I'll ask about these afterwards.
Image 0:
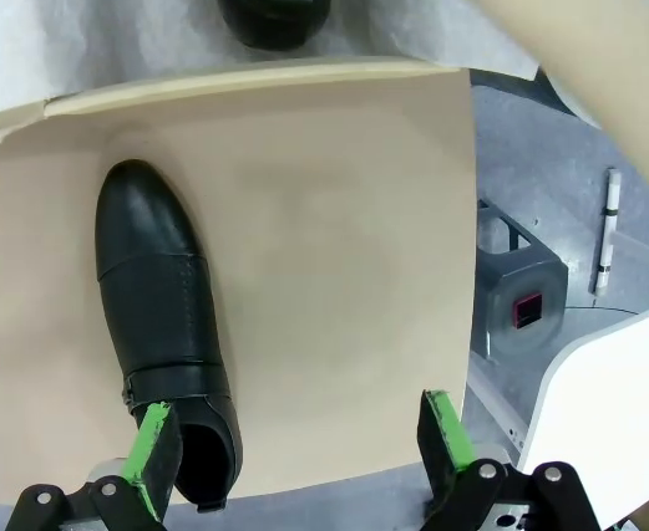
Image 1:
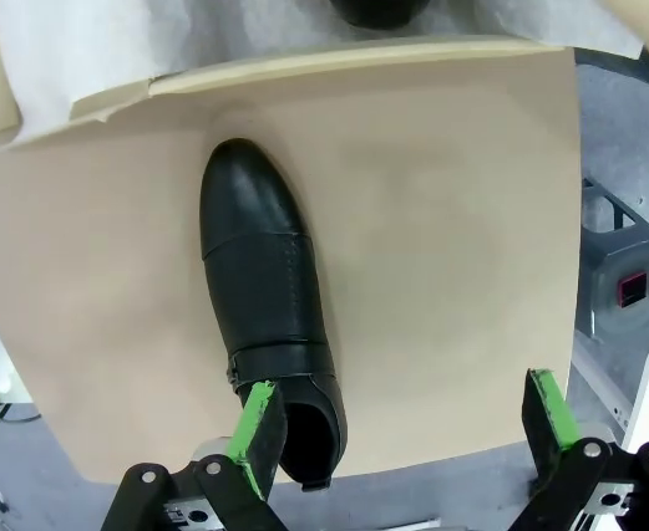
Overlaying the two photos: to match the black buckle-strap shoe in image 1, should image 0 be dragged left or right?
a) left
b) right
b) right
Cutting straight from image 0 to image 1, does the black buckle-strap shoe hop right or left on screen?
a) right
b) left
a) right
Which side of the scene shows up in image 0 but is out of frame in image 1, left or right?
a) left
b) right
b) right
